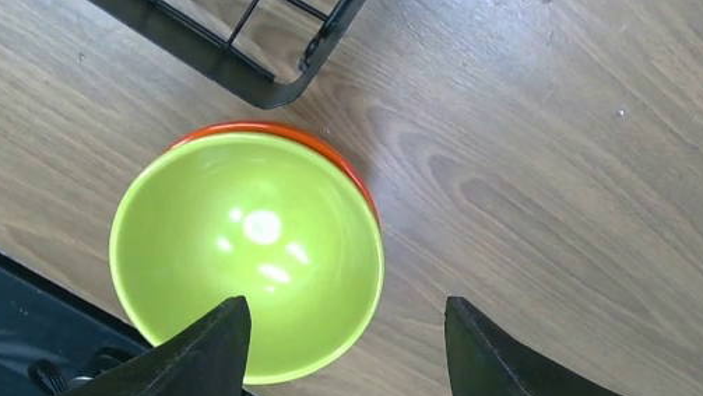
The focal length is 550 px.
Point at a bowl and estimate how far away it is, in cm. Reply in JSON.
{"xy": [253, 216], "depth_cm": 26.2}
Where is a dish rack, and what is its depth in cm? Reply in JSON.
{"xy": [134, 3], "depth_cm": 21.9}
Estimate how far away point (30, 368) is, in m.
0.32
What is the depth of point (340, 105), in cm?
27.7
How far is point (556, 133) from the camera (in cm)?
28.6
